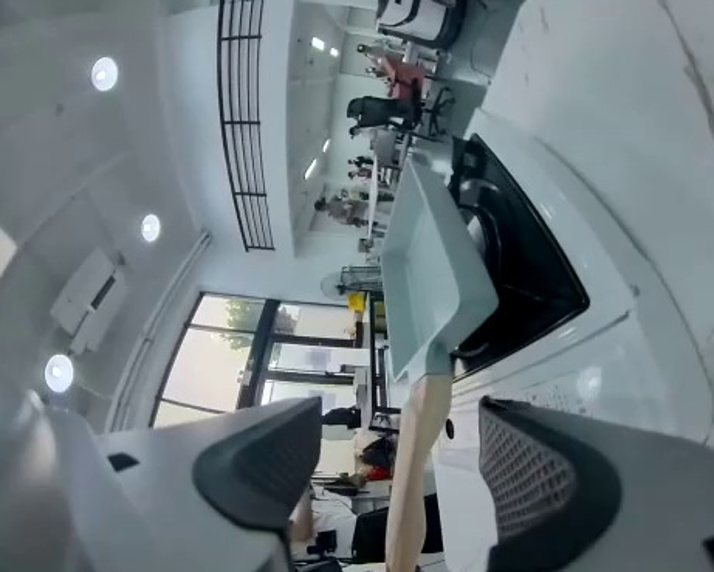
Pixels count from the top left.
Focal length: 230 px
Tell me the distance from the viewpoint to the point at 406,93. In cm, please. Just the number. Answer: 214.6
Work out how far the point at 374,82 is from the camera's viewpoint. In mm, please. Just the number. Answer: 4000
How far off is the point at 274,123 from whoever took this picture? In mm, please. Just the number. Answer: 3672
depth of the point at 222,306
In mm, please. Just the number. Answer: 5217
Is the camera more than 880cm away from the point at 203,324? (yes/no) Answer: No
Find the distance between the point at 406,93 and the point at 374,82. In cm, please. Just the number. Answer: 281.2
